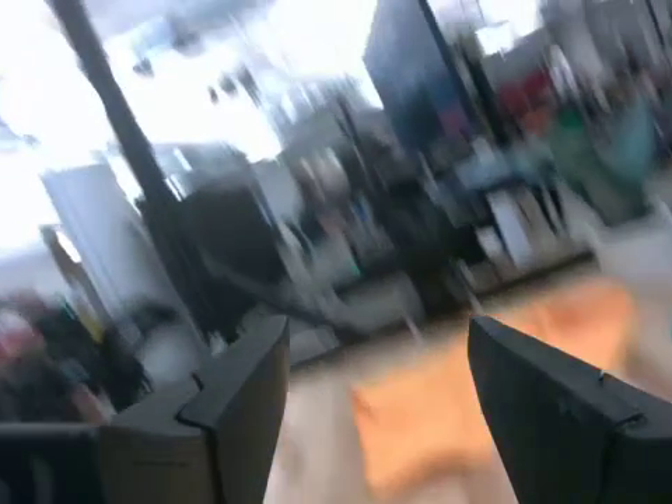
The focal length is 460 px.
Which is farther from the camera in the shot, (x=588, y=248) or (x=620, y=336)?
(x=588, y=248)

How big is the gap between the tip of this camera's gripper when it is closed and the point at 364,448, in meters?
0.413

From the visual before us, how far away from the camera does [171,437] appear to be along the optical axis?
48 millimetres

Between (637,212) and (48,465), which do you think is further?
(637,212)

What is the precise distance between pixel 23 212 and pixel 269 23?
2108mm

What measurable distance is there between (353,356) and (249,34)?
10.616 ft

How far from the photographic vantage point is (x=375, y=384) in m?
0.566

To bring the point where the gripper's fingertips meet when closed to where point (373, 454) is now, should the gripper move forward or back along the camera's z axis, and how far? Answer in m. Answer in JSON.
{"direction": "forward", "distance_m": 0.350}

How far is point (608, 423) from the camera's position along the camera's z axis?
6.0cm

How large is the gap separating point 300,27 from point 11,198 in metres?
2.261

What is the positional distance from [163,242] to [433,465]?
610 millimetres

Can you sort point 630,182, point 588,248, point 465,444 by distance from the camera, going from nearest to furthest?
1. point 465,444
2. point 630,182
3. point 588,248

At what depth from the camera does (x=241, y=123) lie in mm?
3402

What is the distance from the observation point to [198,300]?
2.700 ft

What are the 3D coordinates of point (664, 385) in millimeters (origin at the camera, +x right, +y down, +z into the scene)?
(282, 115, 386)

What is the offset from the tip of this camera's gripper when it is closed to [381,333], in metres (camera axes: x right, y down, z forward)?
(0.066, 0.119, 0.658)

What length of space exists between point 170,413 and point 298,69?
11.690 ft

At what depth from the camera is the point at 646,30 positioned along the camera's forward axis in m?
3.172

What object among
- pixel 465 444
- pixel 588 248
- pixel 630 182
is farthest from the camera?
pixel 588 248

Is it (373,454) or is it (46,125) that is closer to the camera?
(373,454)

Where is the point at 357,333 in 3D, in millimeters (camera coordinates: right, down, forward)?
(37, 140, 779)

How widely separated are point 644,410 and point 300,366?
76.1 cm

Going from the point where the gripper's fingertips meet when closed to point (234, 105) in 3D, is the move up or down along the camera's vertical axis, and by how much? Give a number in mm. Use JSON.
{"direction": "up", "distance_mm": 1109}

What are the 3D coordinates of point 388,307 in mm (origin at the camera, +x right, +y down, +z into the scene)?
(94, 98, 811)

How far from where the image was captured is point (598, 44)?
2.957 metres

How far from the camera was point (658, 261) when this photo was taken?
0.560 m

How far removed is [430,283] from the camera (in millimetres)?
771
